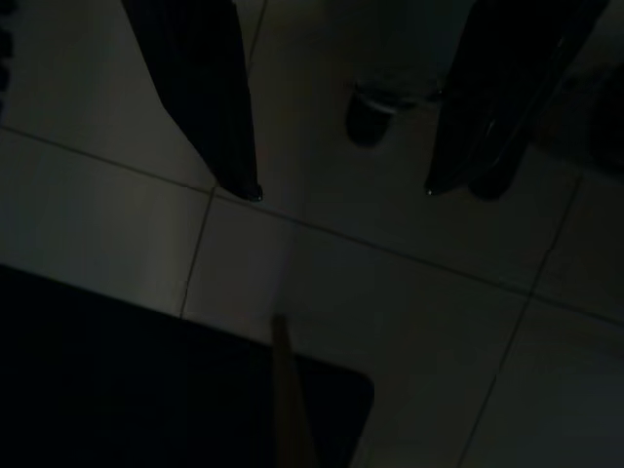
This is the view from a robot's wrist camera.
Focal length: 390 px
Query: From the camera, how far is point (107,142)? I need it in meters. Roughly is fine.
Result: 0.67 m
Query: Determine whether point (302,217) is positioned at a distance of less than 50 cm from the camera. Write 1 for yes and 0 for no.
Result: 0
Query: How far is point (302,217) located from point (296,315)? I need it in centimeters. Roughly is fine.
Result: 18 cm
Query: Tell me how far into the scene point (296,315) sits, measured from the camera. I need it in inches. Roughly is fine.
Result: 28 in
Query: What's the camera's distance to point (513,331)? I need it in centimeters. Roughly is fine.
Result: 71 cm
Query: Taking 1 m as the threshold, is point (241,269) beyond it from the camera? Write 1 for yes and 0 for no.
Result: 0
